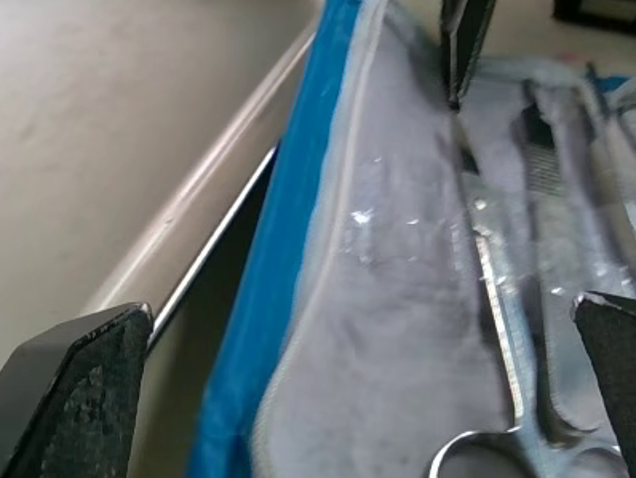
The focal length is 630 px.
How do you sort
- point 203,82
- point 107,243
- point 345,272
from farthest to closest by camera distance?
1. point 203,82
2. point 107,243
3. point 345,272

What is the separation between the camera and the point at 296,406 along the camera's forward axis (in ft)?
0.36

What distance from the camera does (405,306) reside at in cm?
13.9

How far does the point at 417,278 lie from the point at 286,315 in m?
0.04

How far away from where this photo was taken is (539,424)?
123mm

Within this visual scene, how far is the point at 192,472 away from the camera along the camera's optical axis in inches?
3.78

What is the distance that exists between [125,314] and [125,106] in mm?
129

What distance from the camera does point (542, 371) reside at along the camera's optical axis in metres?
0.13

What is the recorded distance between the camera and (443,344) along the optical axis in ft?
0.44

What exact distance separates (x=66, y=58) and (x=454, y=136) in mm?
138

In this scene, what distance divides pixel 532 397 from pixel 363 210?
0.06 m

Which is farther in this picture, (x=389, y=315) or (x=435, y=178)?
(x=435, y=178)

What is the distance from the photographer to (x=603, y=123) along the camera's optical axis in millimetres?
190

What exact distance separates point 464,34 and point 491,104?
2.4cm

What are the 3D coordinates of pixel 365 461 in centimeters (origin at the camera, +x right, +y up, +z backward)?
(0.8, -4.0, -11.1)

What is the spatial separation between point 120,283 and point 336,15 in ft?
0.30

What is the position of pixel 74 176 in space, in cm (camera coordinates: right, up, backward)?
(-7.1, 1.8, -18.2)

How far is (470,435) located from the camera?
118 mm

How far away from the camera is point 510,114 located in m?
0.19

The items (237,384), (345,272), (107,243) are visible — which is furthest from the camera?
(107,243)

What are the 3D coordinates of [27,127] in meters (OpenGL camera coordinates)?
(-0.091, 0.035, -0.195)

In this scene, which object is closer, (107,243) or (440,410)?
(440,410)

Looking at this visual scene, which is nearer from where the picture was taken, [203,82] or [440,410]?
[440,410]
